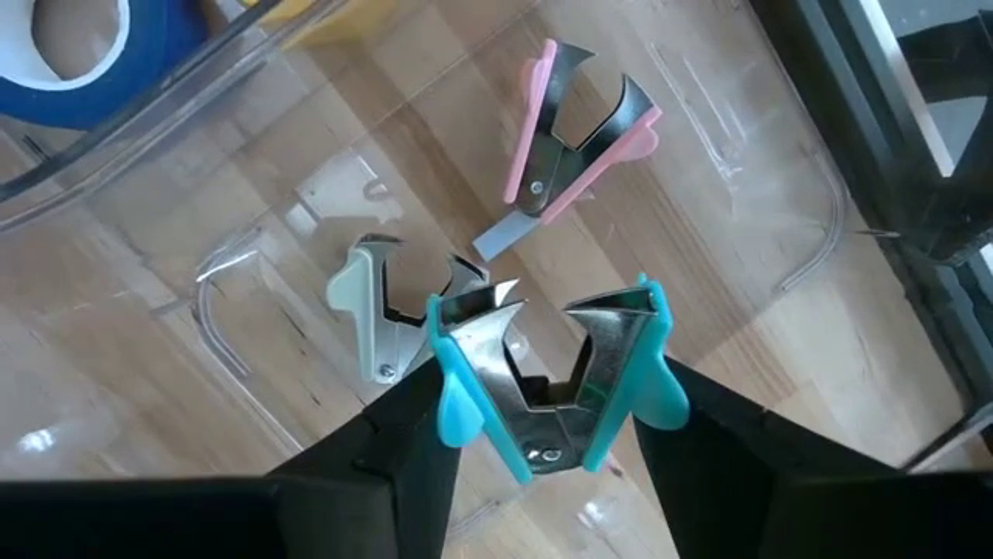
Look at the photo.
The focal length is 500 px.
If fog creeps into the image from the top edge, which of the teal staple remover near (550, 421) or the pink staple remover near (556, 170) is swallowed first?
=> the pink staple remover
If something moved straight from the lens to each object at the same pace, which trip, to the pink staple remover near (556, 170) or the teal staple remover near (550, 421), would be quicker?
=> the teal staple remover
